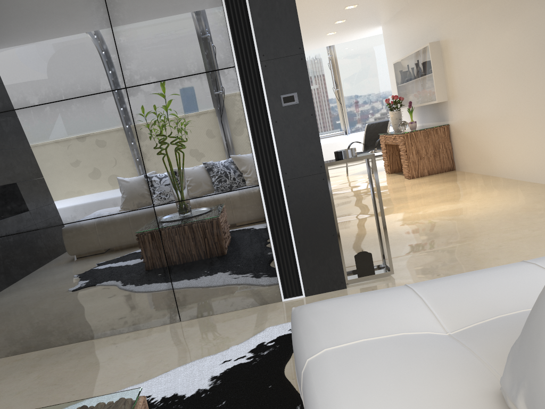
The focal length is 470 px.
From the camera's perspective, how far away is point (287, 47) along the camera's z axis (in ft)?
9.86

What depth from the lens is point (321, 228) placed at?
318 centimetres

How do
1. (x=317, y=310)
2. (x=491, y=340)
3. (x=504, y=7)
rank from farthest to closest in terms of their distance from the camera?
(x=504, y=7) → (x=317, y=310) → (x=491, y=340)

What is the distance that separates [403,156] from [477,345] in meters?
6.71

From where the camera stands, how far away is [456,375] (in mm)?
1123

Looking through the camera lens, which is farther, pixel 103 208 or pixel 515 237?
pixel 515 237

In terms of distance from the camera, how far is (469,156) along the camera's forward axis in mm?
7043

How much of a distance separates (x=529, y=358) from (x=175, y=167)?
257 cm

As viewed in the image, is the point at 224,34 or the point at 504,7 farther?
the point at 504,7

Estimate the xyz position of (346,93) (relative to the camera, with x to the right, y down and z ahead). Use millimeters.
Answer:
(1997, -2970, 12693)

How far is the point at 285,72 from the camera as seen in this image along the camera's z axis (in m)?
3.03

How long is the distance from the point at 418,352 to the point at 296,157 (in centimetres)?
199

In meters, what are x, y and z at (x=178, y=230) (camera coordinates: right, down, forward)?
(-0.63, 0.18, 3.14)

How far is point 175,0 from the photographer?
294 centimetres

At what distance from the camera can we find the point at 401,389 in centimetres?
111

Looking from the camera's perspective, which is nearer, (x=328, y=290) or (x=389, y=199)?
(x=328, y=290)

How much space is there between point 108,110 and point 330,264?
1.77 m

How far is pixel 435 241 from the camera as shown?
393 cm

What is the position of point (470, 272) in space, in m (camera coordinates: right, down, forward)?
(0.74, 0.26, 1.77)

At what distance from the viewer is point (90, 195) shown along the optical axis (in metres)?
3.09

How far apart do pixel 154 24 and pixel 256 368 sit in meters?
2.14

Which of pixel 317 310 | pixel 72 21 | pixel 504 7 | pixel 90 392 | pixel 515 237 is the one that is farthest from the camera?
pixel 504 7

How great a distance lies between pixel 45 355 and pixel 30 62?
6.21 ft
